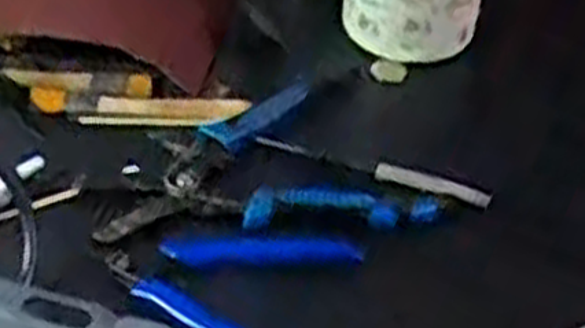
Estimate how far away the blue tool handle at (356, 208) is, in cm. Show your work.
Endpoints: (243, 206), (447, 206)
Real size ≈ 10.0 cm
Size in the image = 447 - 243 = 204 px
Focal length ≈ 1090 px
Distance from the camera = focal length × real size / size in the image = 1090 × 10.0 / 204 = 53.4 cm
